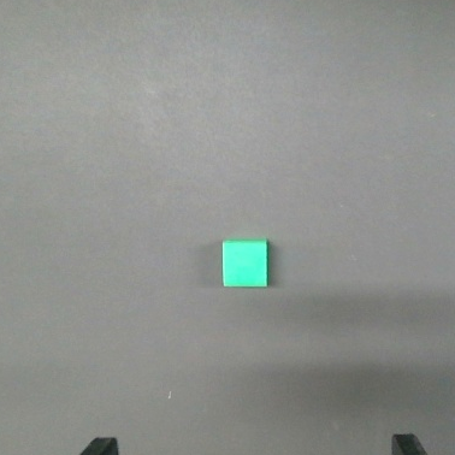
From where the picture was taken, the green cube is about 14.9in away.
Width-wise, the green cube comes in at 1.4in.
